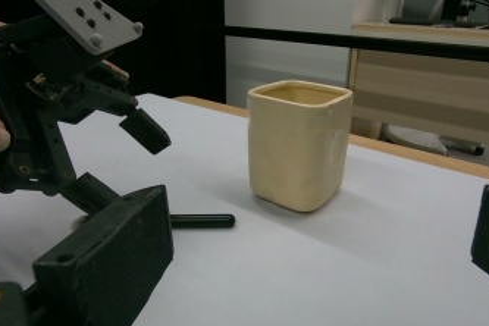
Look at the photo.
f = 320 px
[INFO] distance from camera to the cup at pixel <298, 109> (m): 0.26
[INFO] grip width for the cup at pixel <298, 109> (m): 0.10
